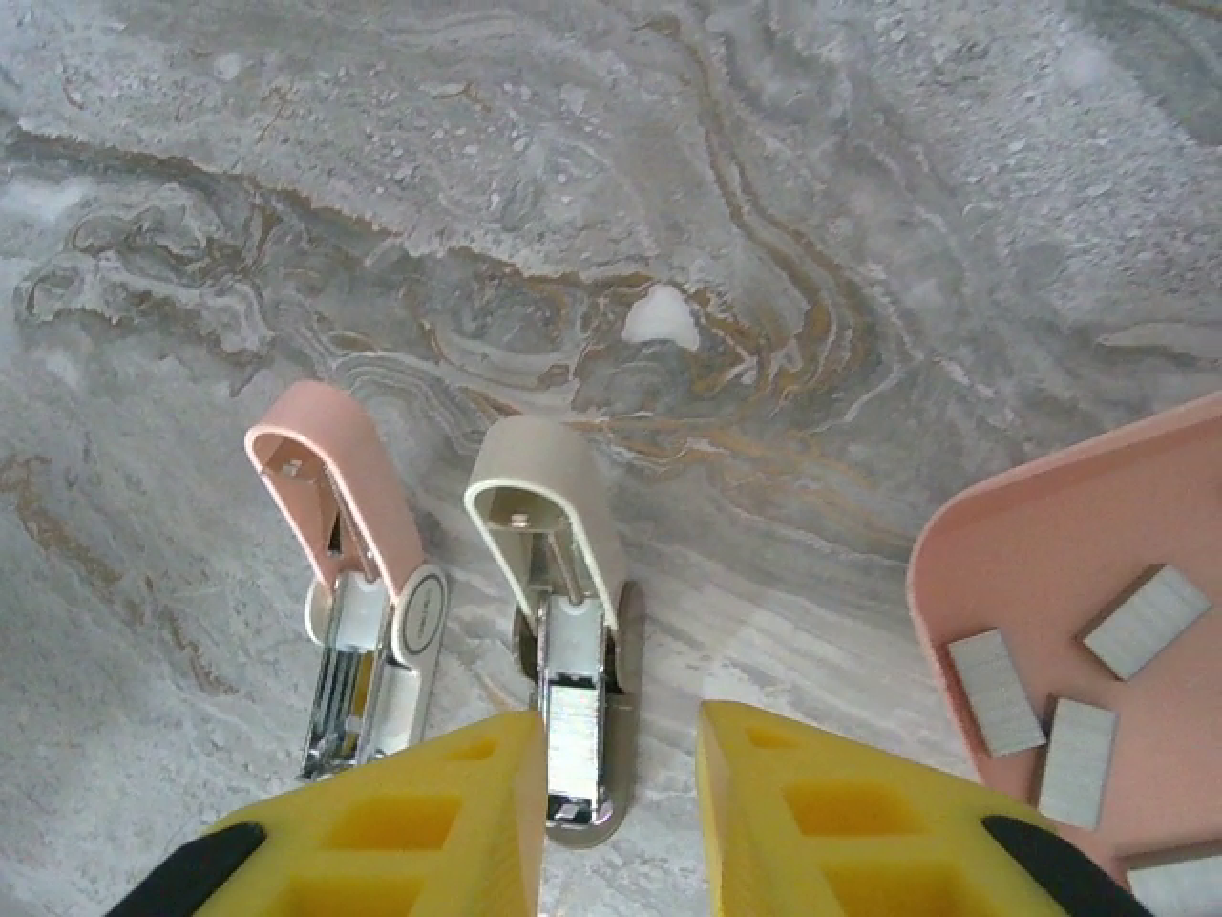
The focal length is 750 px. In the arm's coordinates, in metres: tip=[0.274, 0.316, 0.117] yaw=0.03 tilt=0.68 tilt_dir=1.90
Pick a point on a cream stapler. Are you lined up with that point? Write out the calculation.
Cream stapler: at (552, 575)
Going straight down, the gripper lands at: (713, 676)
Offset right in the picture: about -0.032 m
Offset up in the picture: about 0.024 m
Picture right, in the arm's axes = (cos(yaw), sin(yaw)) = (cos(0.03), sin(0.03)) = (1.000, 0.030)
Picture up, in the arm's axes = (-sin(yaw), cos(yaw)) = (-0.030, 1.000)
Move = offset right * picture right + offset up * picture up = -0.032 * (1.000, 0.030) + 0.024 * (-0.030, 1.000) = (-0.033, 0.023) m
Goal = tip + move = (0.274, 0.316) + (-0.033, 0.023) = (0.241, 0.339) m
Length of the move = sqrt((-0.033)^2 + 0.023^2) = 0.040 m
Lined up (within 0.02 m)? 0.040 >= 0.02, so no
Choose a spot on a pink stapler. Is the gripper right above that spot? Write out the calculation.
Pink stapler: at (354, 554)
Going straight down, the gripper lands at: (713, 676)
Offset right in the picture: about -0.084 m
Offset up in the picture: about 0.032 m
Picture right, in the arm's axes = (cos(yaw), sin(yaw)) = (cos(0.03), sin(0.03)) = (1.000, 0.030)
Picture up, in the arm's axes = (-sin(yaw), cos(yaw)) = (-0.030, 1.000)
Move = offset right * picture right + offset up * picture up = -0.084 * (1.000, 0.030) + 0.032 * (-0.030, 1.000) = (-0.085, 0.029) m
Goal = tip + move = (0.274, 0.316) + (-0.085, 0.029) = (0.189, 0.345) m
Length of the move = sqrt((-0.085)^2 + 0.029^2) = 0.090 m
Lined up (within 0.02 m)? 0.090 >= 0.02, so no
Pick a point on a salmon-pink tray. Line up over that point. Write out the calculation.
Salmon-pink tray: at (1068, 535)
Going straight down, the gripper lands at: (713, 676)
Offset right in the picture: about 0.085 m
Offset up in the picture: about 0.031 m
Picture right, in the arm's axes = (cos(yaw), sin(yaw)) = (cos(0.03), sin(0.03)) = (1.000, 0.030)
Picture up, in the arm's axes = (-sin(yaw), cos(yaw)) = (-0.030, 1.000)
Move = offset right * picture right + offset up * picture up = 0.085 * (1.000, 0.030) + 0.031 * (-0.030, 1.000) = (0.084, 0.034) m
Goal = tip + move = (0.274, 0.316) + (0.084, 0.034) = (0.358, 0.350) m
Length of the move = sqrt(0.084^2 + 0.034^2) = 0.091 m
Lined up before moving (within 0.02 m)? 0.091 >= 0.02, so no
